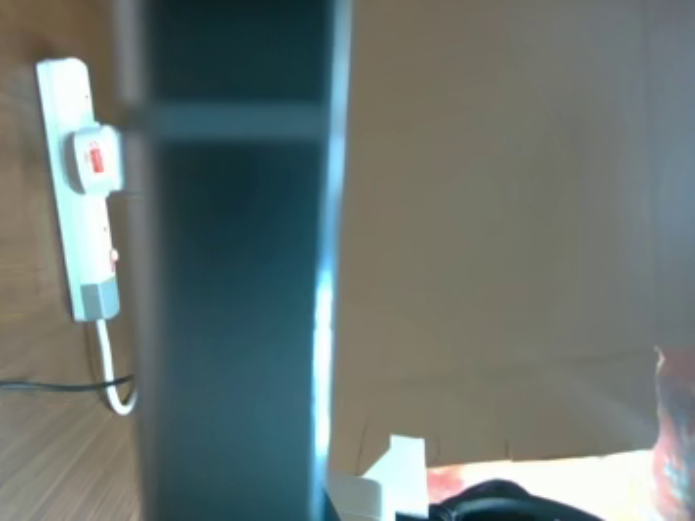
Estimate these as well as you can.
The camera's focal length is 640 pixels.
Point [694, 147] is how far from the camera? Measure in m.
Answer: 0.900 metres
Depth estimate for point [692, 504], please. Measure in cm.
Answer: 259.9 centimetres
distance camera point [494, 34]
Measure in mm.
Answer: 844 millimetres
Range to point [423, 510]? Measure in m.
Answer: 0.177 metres
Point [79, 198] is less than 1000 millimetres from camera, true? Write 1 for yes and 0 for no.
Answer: 1
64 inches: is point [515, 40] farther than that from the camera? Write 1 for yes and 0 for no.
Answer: 0
